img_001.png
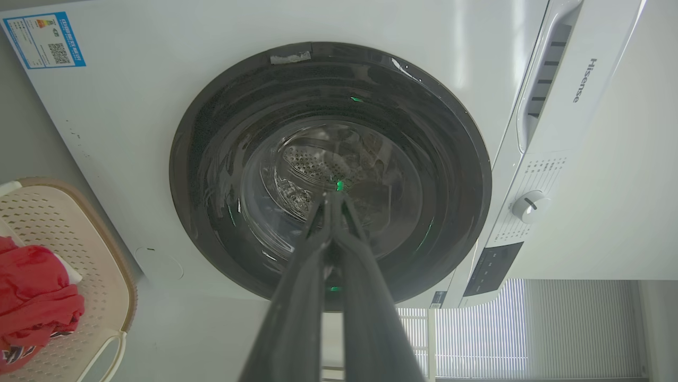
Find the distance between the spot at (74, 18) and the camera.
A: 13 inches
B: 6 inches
A
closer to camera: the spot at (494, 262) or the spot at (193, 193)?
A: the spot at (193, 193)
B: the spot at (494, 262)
A
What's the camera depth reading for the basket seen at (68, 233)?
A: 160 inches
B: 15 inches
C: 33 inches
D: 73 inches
B
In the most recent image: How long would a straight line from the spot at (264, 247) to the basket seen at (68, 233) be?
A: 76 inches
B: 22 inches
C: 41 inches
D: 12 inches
D
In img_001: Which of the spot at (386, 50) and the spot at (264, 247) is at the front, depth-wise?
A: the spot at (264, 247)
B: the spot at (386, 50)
B
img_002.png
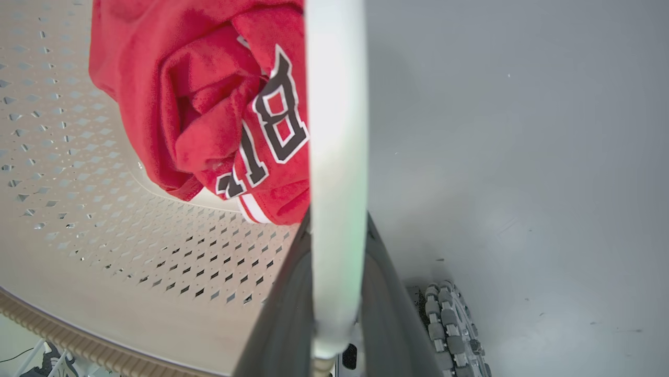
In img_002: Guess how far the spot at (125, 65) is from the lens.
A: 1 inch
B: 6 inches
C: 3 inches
B
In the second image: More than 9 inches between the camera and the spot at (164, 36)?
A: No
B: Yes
A
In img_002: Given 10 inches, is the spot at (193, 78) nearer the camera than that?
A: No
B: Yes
B
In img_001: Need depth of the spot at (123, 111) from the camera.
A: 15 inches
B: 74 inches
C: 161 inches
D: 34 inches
A
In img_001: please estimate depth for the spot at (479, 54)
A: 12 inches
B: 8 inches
A
